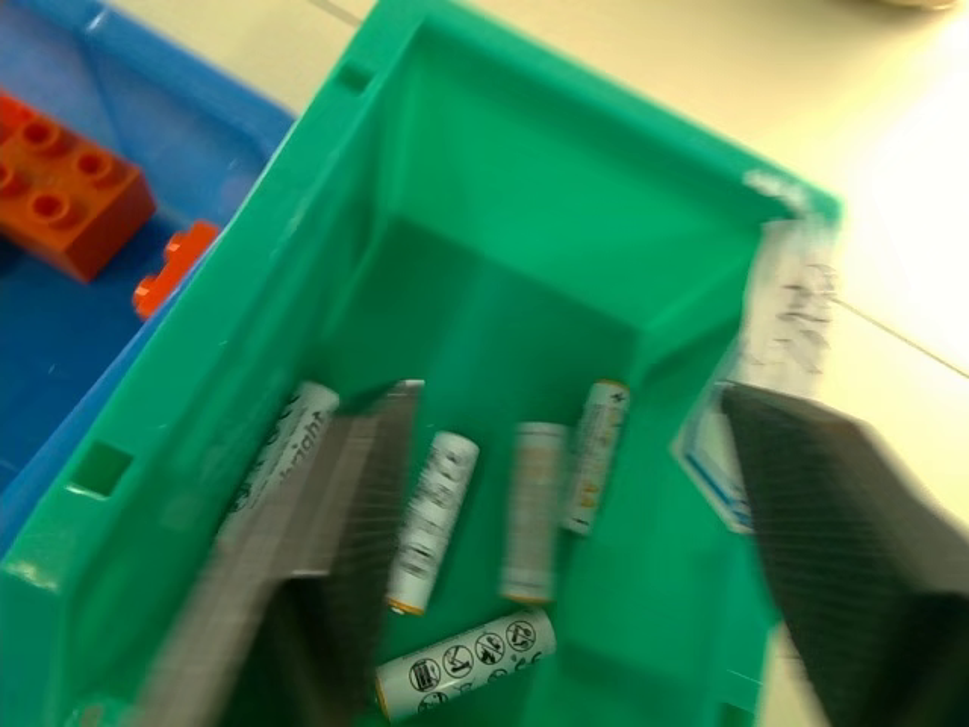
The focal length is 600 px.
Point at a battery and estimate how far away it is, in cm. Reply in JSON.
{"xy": [418, 682], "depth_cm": 16.1}
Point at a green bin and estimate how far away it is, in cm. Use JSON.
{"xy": [445, 200], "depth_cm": 19.0}
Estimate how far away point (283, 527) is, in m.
0.062
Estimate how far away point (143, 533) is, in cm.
10.0
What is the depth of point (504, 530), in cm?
18.4
